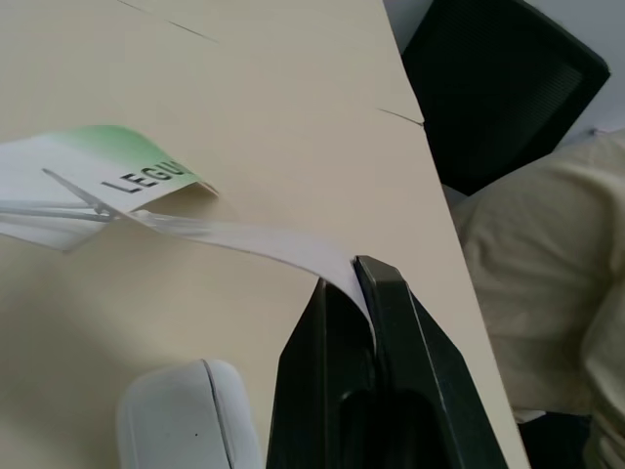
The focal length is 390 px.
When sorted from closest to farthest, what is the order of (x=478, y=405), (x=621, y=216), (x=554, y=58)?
(x=478, y=405) → (x=621, y=216) → (x=554, y=58)

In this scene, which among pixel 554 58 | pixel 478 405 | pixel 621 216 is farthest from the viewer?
pixel 554 58

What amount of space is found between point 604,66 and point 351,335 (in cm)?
101.5

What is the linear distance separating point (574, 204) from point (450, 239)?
0.939ft

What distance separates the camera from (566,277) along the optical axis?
1.587 feet

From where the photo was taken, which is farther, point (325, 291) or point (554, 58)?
point (554, 58)

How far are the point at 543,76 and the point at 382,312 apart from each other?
949 mm

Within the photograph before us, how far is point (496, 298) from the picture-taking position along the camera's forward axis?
535 mm

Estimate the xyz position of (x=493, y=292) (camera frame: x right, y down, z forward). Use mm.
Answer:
(260, 82, 535)

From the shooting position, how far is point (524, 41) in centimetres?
77.3

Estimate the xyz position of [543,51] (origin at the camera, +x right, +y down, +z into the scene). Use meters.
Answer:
(0.484, -0.375, 0.781)

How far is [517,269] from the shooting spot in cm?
51.3

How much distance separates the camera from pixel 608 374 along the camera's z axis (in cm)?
43.3

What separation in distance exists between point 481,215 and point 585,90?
0.516 m

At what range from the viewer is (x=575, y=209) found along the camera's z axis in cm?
47.1

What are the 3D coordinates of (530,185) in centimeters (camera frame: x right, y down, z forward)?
(30.1, -6.6, 51.5)

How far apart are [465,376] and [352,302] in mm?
22

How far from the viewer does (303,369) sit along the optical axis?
0.201 ft

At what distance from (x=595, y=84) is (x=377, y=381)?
101.6 centimetres

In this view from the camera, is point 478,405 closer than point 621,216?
Yes

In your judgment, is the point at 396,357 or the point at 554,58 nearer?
the point at 396,357

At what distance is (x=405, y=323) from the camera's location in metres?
0.066

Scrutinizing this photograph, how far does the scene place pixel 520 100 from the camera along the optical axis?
829 millimetres
